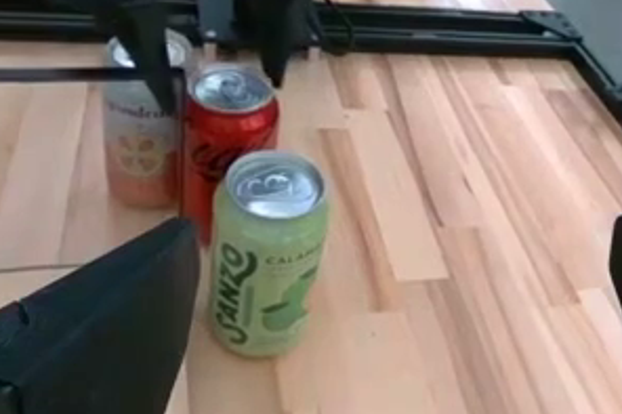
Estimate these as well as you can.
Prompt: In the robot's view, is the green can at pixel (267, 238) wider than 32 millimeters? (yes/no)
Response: Yes

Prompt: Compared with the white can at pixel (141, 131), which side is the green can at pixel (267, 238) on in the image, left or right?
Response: Right

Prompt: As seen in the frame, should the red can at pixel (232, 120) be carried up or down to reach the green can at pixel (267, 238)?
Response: Down

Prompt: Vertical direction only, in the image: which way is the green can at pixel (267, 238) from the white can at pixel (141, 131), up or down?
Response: Down

